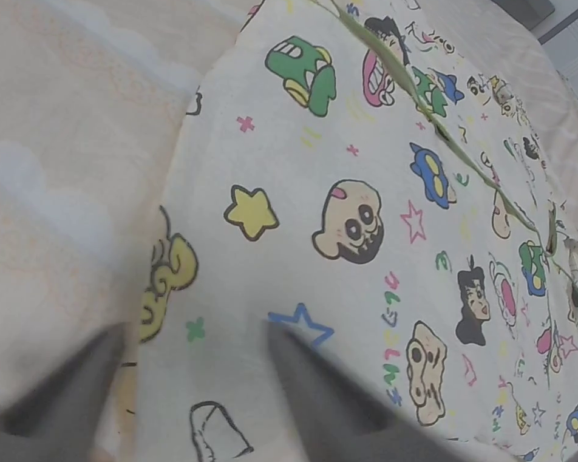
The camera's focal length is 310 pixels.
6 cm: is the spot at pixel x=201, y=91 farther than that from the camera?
yes
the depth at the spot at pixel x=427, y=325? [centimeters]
roughly 18.2 cm
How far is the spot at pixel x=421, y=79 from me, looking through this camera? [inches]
roughly 9.8 in
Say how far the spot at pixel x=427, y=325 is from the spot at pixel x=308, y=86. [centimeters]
roughly 14.7 cm
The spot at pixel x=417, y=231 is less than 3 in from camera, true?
no
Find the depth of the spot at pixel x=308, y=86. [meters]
roughly 0.153 m
